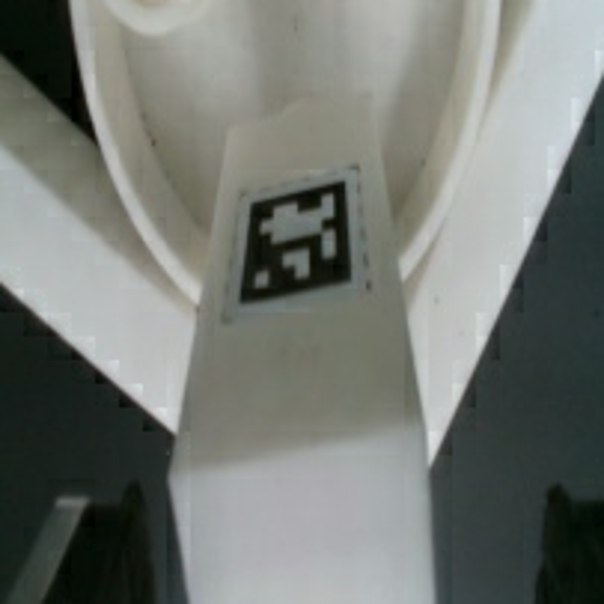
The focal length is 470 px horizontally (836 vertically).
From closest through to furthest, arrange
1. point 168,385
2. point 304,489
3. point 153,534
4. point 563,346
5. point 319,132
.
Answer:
point 304,489 < point 319,132 < point 168,385 < point 563,346 < point 153,534

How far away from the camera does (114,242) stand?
0.411 feet

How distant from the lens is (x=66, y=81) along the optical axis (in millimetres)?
143

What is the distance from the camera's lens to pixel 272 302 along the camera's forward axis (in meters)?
0.08

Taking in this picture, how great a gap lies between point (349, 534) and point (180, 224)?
0.285ft

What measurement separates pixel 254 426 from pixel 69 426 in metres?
0.13

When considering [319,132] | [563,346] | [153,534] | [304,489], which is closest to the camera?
[304,489]

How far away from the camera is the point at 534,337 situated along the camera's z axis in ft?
0.51

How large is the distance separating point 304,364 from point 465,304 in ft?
0.22

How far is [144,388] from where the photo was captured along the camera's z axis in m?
0.13

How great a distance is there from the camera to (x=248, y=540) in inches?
2.65

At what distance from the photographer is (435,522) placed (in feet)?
0.57

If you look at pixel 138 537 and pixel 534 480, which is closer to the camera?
pixel 138 537

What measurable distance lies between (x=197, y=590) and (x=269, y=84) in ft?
0.29

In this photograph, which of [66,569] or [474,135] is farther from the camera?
[474,135]

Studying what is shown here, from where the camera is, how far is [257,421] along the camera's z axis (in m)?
0.07

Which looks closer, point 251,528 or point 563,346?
point 251,528

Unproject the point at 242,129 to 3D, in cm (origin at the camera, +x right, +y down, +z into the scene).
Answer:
(-1.5, -2.4, 11.7)

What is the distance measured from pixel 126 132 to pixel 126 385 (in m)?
0.04

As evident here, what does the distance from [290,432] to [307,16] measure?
0.281 feet

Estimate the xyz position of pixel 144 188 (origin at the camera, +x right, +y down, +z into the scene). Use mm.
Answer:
(-43, -17, 128)

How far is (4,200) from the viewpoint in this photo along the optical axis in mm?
121

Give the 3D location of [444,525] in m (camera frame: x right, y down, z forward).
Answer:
(0.053, 0.046, 0.173)
